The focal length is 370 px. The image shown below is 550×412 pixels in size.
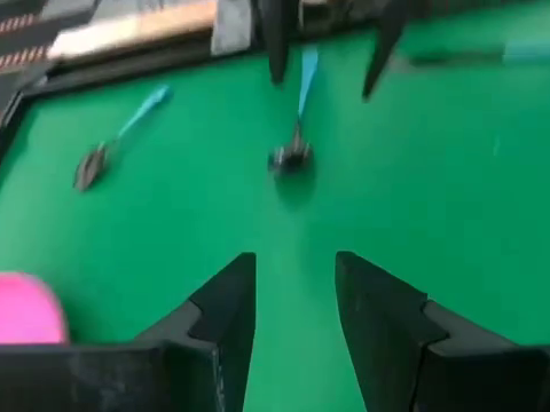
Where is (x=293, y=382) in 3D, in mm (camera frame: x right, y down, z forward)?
(12, 118, 247)

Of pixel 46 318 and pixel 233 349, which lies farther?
pixel 46 318

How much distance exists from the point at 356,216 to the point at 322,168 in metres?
0.060

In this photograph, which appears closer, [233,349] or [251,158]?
[233,349]

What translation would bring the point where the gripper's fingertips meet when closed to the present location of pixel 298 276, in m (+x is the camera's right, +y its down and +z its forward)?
(0.011, 0.034, 0.178)

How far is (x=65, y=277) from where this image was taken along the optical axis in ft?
1.103

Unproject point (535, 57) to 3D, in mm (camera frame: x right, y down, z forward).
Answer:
(247, -141, 356)

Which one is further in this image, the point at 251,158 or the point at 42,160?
the point at 42,160

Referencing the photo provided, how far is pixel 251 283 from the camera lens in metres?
0.087

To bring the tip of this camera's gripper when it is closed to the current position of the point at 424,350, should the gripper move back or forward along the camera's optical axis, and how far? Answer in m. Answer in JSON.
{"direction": "back", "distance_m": 0.048}

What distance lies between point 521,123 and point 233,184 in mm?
258

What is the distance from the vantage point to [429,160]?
0.320m

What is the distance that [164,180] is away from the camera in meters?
0.377

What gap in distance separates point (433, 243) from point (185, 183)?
0.232 meters

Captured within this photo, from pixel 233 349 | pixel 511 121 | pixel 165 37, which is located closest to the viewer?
pixel 233 349

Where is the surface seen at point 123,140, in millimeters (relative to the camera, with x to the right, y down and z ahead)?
(-177, -76, 426)

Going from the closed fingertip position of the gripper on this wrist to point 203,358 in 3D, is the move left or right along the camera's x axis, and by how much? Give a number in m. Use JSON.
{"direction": "left", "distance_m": 0.017}

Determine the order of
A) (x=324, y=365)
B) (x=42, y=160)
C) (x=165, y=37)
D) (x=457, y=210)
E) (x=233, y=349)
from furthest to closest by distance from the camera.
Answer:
(x=165, y=37) > (x=42, y=160) > (x=457, y=210) > (x=324, y=365) > (x=233, y=349)

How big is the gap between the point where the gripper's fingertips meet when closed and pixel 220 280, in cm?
3.2

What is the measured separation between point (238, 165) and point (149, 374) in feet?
1.103

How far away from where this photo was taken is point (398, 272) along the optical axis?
0.273 m

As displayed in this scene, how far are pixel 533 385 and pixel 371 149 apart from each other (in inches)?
12.39

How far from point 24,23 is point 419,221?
326.1 cm

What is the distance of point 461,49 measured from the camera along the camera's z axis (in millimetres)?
385

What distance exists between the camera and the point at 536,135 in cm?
31.1

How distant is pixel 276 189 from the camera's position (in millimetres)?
339

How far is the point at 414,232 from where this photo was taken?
0.288 metres
